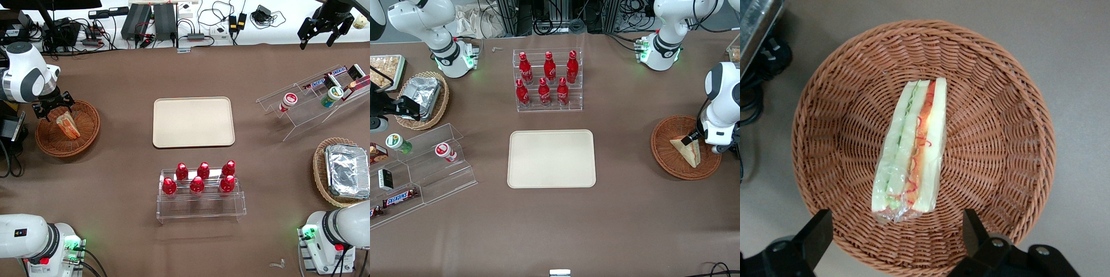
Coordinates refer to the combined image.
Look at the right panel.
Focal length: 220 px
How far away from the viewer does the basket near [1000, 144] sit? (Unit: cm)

roughly 27 centimetres

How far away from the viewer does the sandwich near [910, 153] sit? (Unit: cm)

roughly 20 centimetres

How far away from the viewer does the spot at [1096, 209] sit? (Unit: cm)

roughly 28 centimetres

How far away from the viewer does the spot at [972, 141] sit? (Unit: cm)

roughly 27 centimetres

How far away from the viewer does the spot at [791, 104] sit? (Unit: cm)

roughly 31 centimetres

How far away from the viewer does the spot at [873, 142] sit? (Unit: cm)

roughly 29 centimetres

